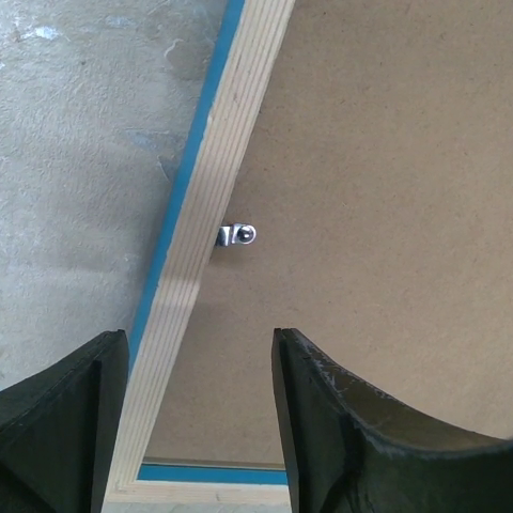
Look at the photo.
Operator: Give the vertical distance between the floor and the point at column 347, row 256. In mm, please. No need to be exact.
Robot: Relative to the floor, the height of the point at column 347, row 256 is 0 millimeters.
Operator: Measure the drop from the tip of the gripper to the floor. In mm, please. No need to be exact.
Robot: To bring its tips level with the floor, the hand must descend 35 millimeters.
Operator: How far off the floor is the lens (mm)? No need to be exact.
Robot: The camera is 157 millimeters above the floor.
